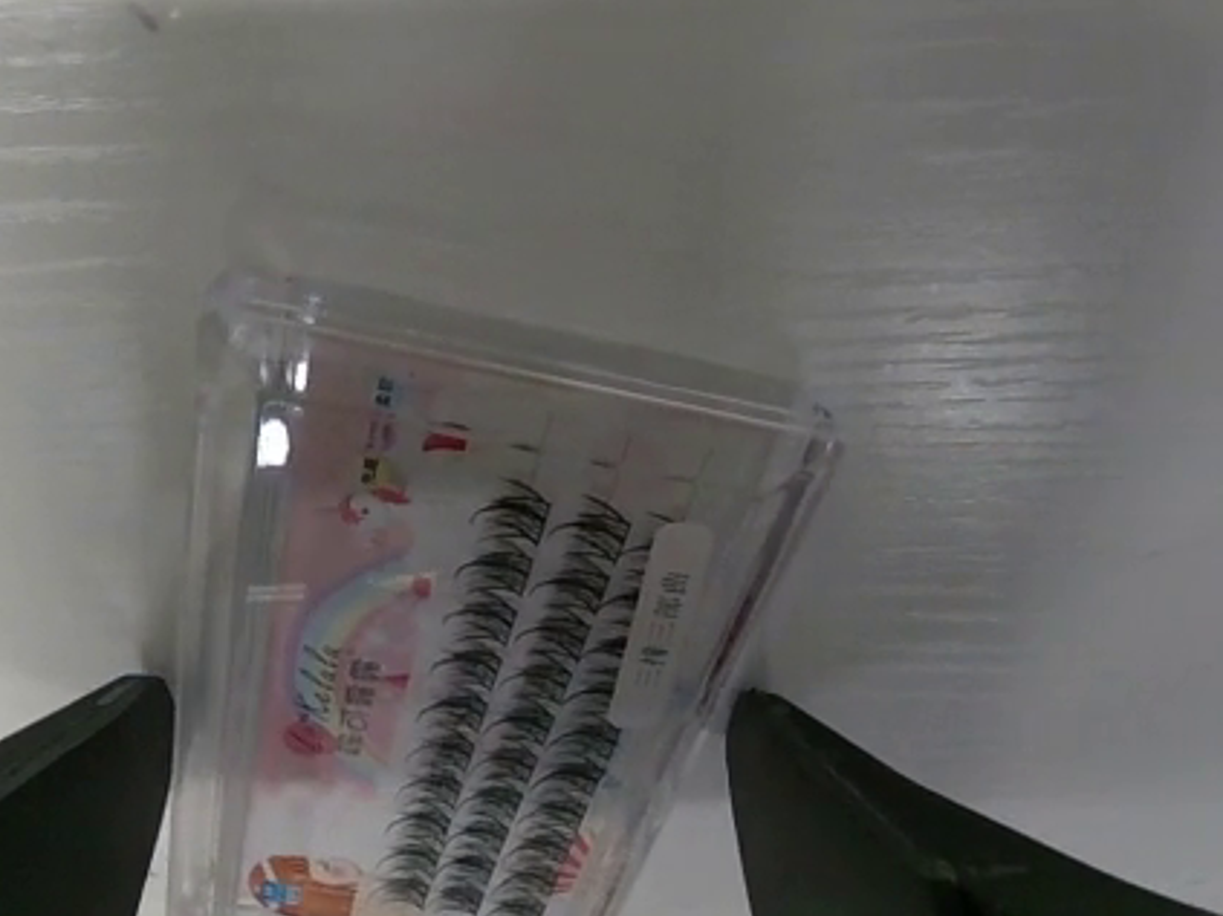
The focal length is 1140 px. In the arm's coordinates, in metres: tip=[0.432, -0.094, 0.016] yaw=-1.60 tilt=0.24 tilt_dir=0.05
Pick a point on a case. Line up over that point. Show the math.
Case: pixel (492, 544)
Where the gripper would land: (442, 709)
Offset right in the image ≈ 0.007 m
Offset up in the image ≈ 0.028 m
Image right, in the arm's axes = (cos(yaw), sin(yaw)) = (cos(-1.60), sin(-1.60)) = (-0.029, -1.000)
Image up, in the arm's axes = (-sin(yaw), cos(yaw)) = (1.000, -0.029)
Move = offset right × image right + offset up × image up = 0.007 × (-0.029, -1.000) + 0.028 × (1.000, -0.029) = (0.028, -0.008) m
Target = tip + move = (0.432, -0.094) + (0.028, -0.008) = (0.460, -0.102) m
Length of the move = √(0.028² + (-0.008)²) = 0.029 m
Already lined up (within 0.02 m)? 0.029 ≥ 0.02, so no
